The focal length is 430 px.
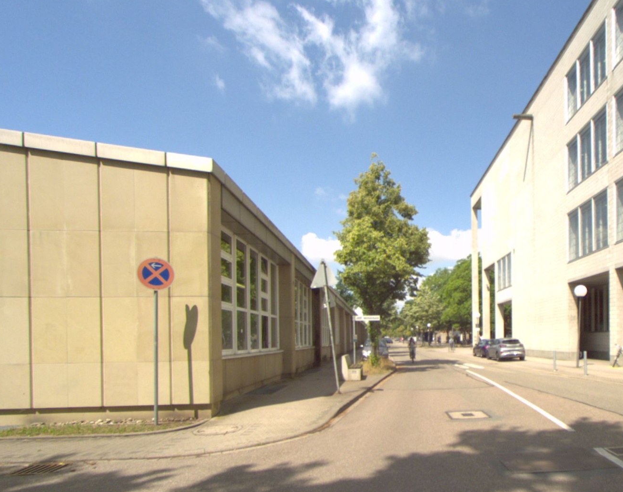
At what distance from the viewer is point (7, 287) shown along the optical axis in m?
9.66

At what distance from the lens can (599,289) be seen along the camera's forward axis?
972 inches

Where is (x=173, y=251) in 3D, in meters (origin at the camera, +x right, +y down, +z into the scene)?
(-2.45, 0.21, 9.36)

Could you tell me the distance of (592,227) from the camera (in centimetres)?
2065

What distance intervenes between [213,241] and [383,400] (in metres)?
5.77

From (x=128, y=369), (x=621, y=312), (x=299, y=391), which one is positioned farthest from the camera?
(x=621, y=312)

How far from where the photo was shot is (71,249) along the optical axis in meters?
9.63

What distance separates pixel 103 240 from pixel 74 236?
519 millimetres

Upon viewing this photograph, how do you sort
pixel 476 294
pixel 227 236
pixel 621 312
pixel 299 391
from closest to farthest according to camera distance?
pixel 227 236 < pixel 299 391 < pixel 621 312 < pixel 476 294

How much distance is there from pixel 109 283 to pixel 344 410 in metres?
5.15

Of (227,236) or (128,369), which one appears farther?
(227,236)

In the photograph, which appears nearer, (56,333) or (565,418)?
(565,418)

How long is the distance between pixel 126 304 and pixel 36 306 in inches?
61.3

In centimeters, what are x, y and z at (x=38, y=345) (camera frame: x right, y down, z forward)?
(-483, 195, 938)

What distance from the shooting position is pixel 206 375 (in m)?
8.80

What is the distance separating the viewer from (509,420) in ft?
23.4

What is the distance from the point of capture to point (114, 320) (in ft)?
30.4

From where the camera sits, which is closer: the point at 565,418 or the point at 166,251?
the point at 565,418

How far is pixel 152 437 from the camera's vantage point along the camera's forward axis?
781 cm

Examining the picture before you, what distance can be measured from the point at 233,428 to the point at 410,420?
343 cm

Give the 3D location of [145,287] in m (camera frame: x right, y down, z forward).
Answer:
(-2.79, 0.83, 8.76)

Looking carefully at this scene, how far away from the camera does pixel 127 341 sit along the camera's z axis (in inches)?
360

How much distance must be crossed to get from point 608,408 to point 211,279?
851 centimetres
